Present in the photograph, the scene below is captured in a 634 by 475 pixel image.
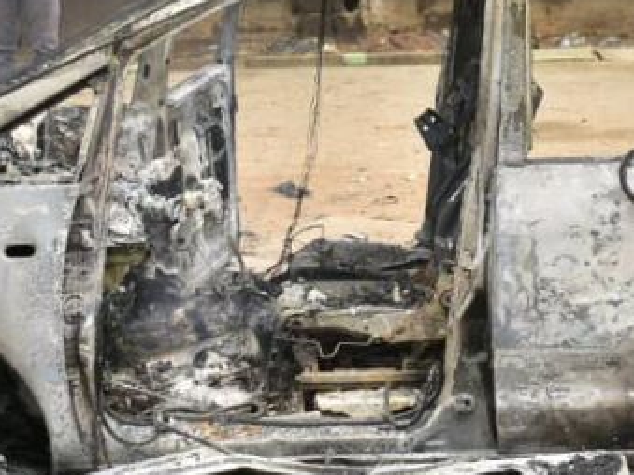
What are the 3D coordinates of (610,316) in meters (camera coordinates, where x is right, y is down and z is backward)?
(0.77, 0.21, -4.56)

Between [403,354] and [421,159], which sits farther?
[421,159]

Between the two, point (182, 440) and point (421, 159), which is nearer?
point (182, 440)

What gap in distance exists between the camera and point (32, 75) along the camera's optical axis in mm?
4789

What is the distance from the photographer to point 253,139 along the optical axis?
9809 millimetres

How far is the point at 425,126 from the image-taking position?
5.41 metres

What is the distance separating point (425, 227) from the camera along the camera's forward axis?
5.61 metres

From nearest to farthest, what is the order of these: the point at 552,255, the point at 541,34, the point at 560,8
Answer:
the point at 552,255 < the point at 541,34 < the point at 560,8

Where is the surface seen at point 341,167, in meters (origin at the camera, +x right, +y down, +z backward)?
(0.13, -0.36, -9.05)

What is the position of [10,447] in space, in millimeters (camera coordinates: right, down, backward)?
(-856, 588, -5059)

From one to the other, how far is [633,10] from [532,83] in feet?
28.8

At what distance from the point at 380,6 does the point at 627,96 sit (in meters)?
4.83

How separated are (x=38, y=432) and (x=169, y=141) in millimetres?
977

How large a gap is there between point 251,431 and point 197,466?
17 cm

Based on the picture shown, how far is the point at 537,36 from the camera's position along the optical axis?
4933 millimetres

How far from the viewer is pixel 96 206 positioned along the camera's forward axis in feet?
15.3

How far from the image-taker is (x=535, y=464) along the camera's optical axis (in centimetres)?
452

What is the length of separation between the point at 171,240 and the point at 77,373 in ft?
2.21

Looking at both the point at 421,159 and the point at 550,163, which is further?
the point at 421,159

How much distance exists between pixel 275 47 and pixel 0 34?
3943 millimetres

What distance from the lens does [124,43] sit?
473cm

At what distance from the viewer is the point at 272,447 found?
15.5ft

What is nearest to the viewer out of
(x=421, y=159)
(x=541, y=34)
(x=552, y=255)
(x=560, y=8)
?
(x=552, y=255)
